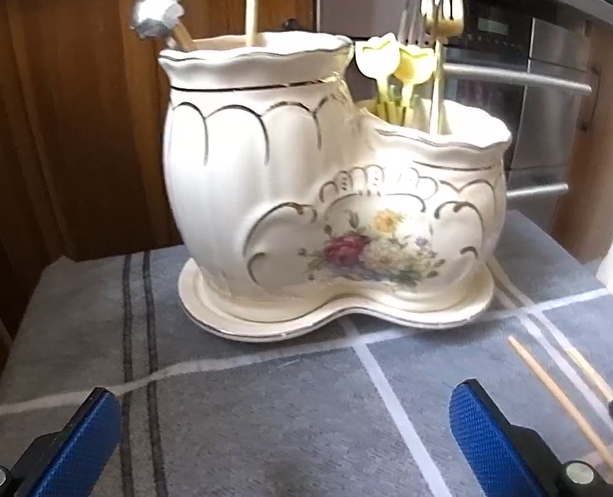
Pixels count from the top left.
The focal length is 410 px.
Input: Pixel (596, 303) — depth? (in inches)
Output: Roughly 10 inches
Input: Compute the depth difference, pixel (295, 355) minus the cream ceramic utensil holder @ (326, 194). (in inches)
(Use "skip" if it's out of view.)
Output: Roughly 2 inches
Input: If you stretched a string from pixel (24, 483) straight to pixel (544, 418), how long would it be? (in inches)
Output: Roughly 9 inches
Input: Length of the straight line joining the grey plaid cloth @ (287, 489) and pixel (533, 270)? (in inches)
(Use "skip" if it's out of view.)
Output: Roughly 10 inches
